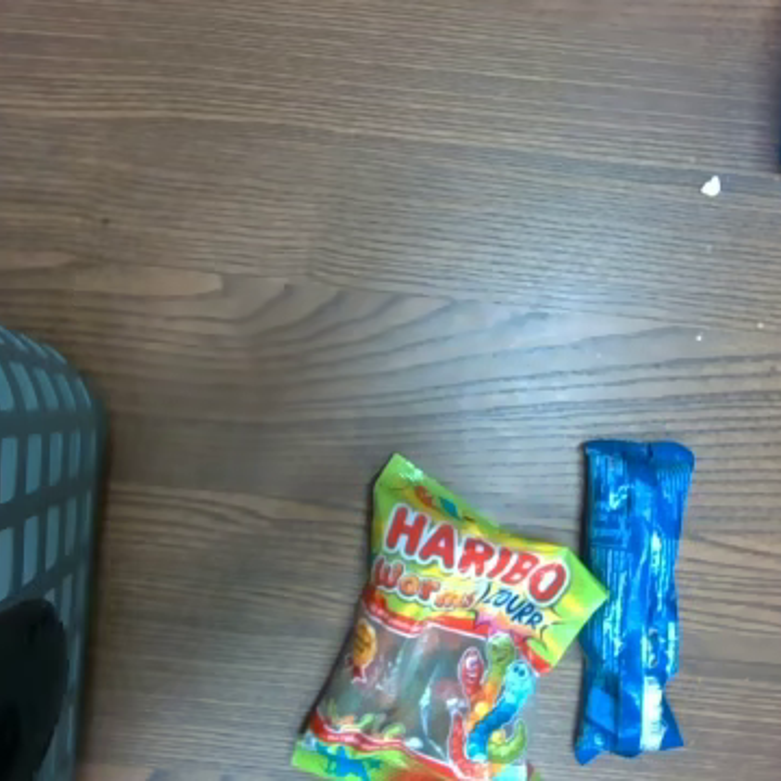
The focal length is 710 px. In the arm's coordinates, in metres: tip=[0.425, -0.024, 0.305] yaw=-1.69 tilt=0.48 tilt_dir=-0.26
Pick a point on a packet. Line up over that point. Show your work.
Packet: at (482, 597)
Going straight down, the gripper lands at: (389, 462)
Gap right in the image ≈ 0.050 m
Gap up in the image ≈ -0.069 m
Image right, in the arm's axes = (cos(yaw), sin(yaw)) = (cos(-1.69), sin(-1.69)) = (-0.119, -0.993)
Image up, in the arm's axes = (-sin(yaw), cos(yaw)) = (0.993, -0.119)
Move = gap right × image right + gap up × image up = 0.050 × (-0.119, -0.993) + (-0.069) × (0.993, -0.119) = (-0.074, -0.041) m
Target = tip + move = (0.425, -0.024) + (-0.074, -0.041) = (0.351, -0.065) m
Length of the move = √((-0.074)² + (-0.041)²) = 0.085 m
Lined up already (within 0.02 m)? 0.085 ≥ 0.02, so no
